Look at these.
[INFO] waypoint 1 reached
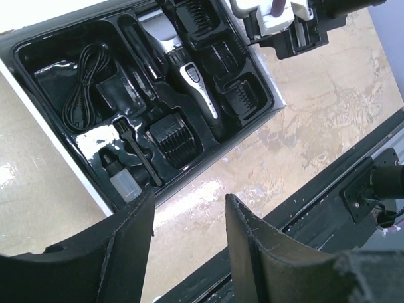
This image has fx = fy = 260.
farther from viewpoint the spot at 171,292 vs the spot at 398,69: The spot at 398,69.
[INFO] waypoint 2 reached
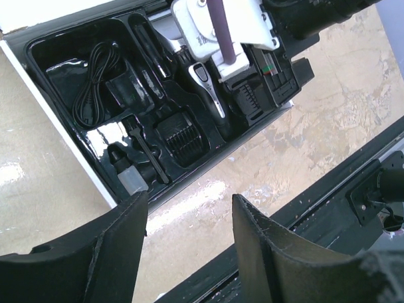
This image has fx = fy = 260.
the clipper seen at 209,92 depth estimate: 12.7in.
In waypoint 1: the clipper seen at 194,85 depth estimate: 12.4in.
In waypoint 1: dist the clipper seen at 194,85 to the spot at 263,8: 6.5in.
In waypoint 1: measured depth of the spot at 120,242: 3.3in.
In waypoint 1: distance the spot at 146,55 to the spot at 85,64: 2.7in.
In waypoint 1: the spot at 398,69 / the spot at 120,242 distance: 31.4in.
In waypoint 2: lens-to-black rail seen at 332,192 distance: 18.2in.
